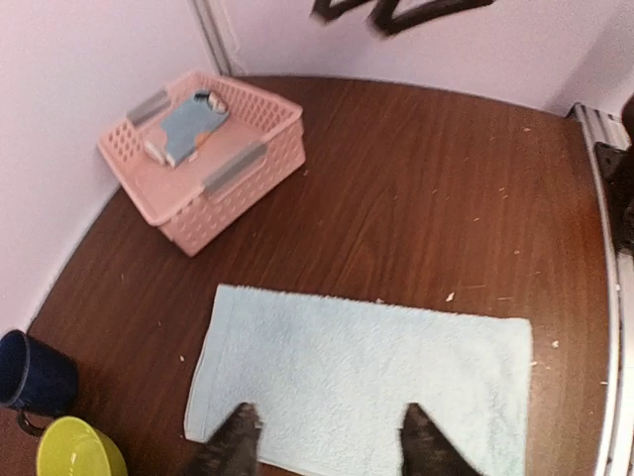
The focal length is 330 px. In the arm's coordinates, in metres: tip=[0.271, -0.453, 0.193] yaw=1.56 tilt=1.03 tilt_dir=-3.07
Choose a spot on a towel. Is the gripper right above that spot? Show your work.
Towel: at (331, 369)
Spot straight below the gripper: (358, 438)
Error right in the picture ≈ -0.022 m
Error up in the picture ≈ 0.060 m
Picture right, in the arm's axes = (cos(yaw), sin(yaw)) = (cos(1.56), sin(1.56)) = (0.011, 1.000)
Picture up, in the arm's axes = (-sin(yaw), cos(yaw)) = (-1.000, 0.011)
Move = error right · picture right + error up · picture up = -0.022 · (0.011, 1.000) + 0.060 · (-1.000, 0.011) = (-0.060, -0.021) m
Goal = tip + move = (0.271, -0.453) + (-0.060, -0.021) = (0.211, -0.474) m
Length of the move = √((-0.060)² + (-0.021)²) = 0.064 m
Lined up (within 0.02 m)? 0.064 ≥ 0.02, so no
